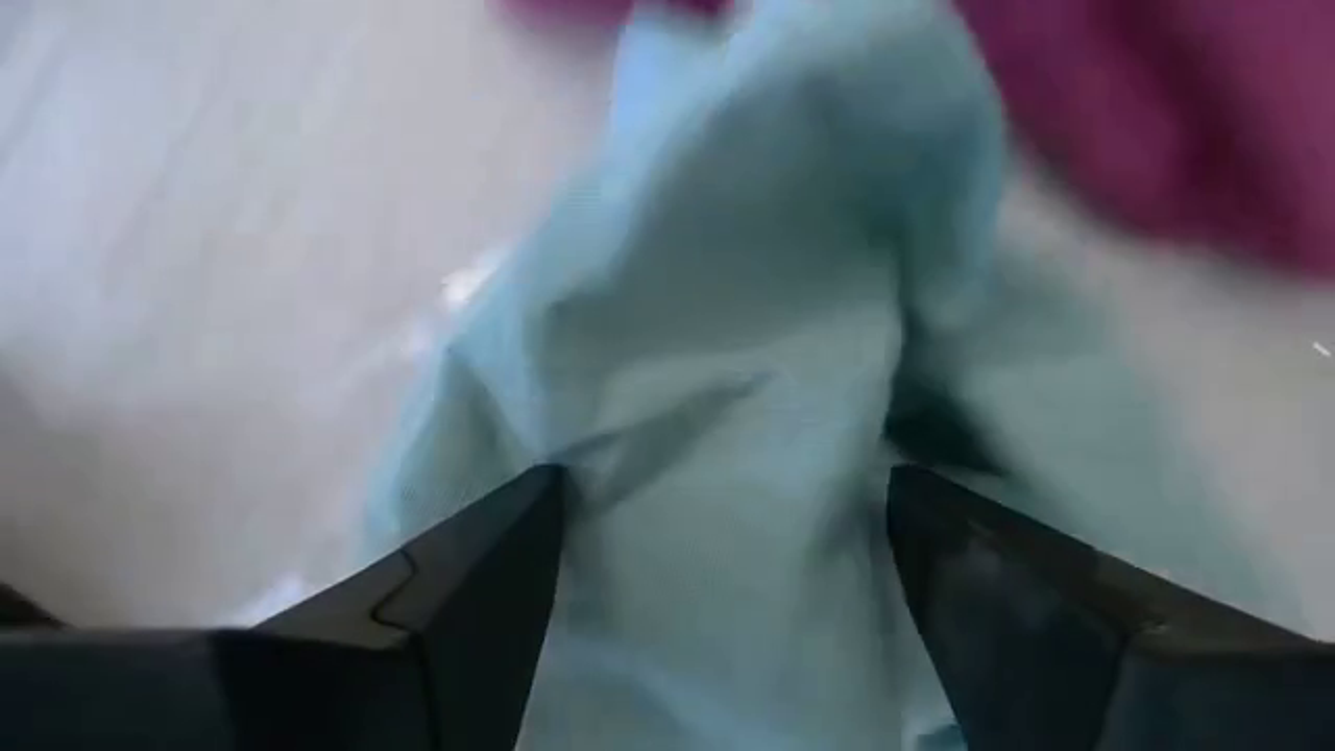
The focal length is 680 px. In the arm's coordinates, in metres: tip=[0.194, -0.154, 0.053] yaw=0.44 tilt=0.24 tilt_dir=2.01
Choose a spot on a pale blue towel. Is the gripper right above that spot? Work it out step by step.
Pale blue towel: at (731, 420)
Going straight down, the gripper lands at: (734, 499)
Error right in the image ~ 0.000 m
Error up in the image ~ 0.013 m
Image right, in the arm's axes = (cos(yaw), sin(yaw)) = (cos(0.44), sin(0.44)) = (0.905, 0.426)
Image up, in the arm's axes = (-sin(yaw), cos(yaw)) = (-0.426, 0.905)
Move = error right * image right + error up * image up = 0.000 * (0.905, 0.426) + 0.013 * (-0.426, 0.905) = (-0.006, 0.012) m
Target = tip + move = (0.194, -0.154) + (-0.006, 0.012) = (0.188, -0.142) m
Distance to move = sqrt((-0.006)**2 + 0.012**2) = 0.013 m
Lined up (within 0.02 m)? 0.013 < 0.02, so yes
